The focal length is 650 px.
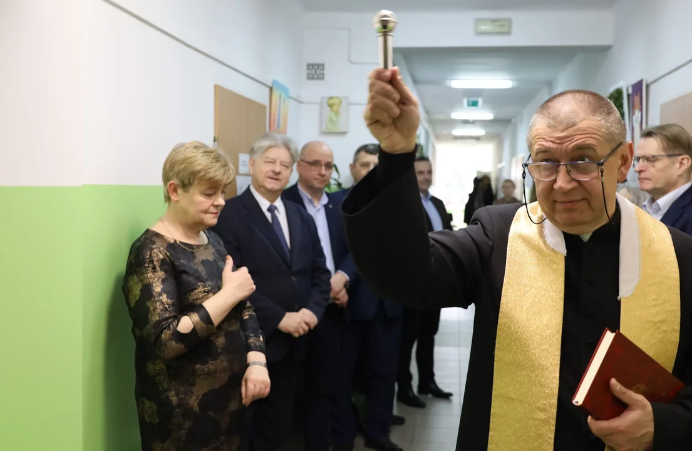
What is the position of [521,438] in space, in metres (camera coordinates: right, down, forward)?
(0.35, 0.42, 1.29)

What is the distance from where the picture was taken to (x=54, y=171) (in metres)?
2.07

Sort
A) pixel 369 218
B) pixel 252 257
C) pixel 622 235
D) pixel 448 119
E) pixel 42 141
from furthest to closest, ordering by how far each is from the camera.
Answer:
pixel 448 119 > pixel 252 257 > pixel 42 141 > pixel 622 235 > pixel 369 218

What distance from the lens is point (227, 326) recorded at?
221 centimetres

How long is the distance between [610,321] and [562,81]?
329 inches

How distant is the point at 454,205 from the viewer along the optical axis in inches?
937

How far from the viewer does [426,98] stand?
39.1 ft

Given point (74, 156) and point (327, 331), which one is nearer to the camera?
point (74, 156)

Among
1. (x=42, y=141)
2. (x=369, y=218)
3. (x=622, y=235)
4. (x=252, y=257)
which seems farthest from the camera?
(x=252, y=257)

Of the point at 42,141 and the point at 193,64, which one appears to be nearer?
the point at 42,141

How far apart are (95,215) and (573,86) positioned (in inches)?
275

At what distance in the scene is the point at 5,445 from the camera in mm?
2123

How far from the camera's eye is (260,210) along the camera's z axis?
2906 mm

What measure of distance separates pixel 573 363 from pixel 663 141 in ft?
6.82

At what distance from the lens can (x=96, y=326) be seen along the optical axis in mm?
2201

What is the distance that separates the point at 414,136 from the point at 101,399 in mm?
1712

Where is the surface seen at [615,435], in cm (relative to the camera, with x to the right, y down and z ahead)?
(50, 39, 120)

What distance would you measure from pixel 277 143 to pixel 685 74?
8.80ft

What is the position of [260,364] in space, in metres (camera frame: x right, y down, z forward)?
(-0.29, 0.48, 2.23)

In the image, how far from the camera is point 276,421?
2846 millimetres

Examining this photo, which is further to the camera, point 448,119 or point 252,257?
point 448,119

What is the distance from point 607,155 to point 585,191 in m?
0.08

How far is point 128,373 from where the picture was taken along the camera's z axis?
2.46 metres
